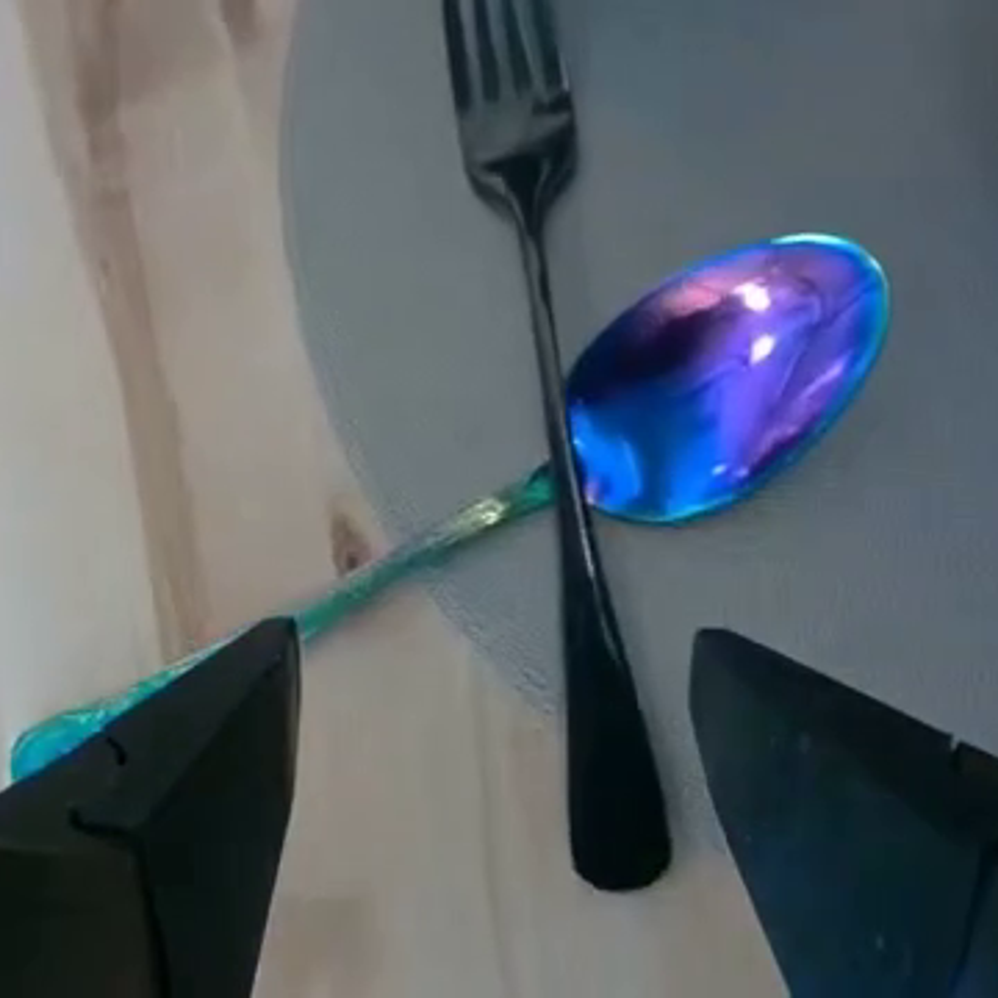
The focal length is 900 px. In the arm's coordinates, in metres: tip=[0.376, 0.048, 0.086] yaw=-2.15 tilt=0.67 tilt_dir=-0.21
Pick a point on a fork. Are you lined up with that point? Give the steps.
Fork: pixel (578, 544)
Going straight down, the gripper lands at: (579, 698)
Error right in the picture ≈ 0.002 m
Error up in the picture ≈ 0.030 m
Picture right, in the arm's axes = (cos(yaw), sin(yaw)) = (cos(-2.15), sin(-2.15)) = (-0.547, -0.837)
Picture up, in the arm's axes = (-sin(yaw), cos(yaw)) = (0.837, -0.547)
Move = error right × picture right + error up × picture up = 0.002 × (-0.547, -0.837) + 0.030 × (0.837, -0.547) = (0.024, -0.018) m
Target = tip + move = (0.376, 0.048) + (0.024, -0.018) = (0.400, 0.030) m
Length of the move = √(0.024² + (-0.018)²) = 0.030 m
Lined up (within 0.02 m)? 0.030 ≥ 0.02, so no
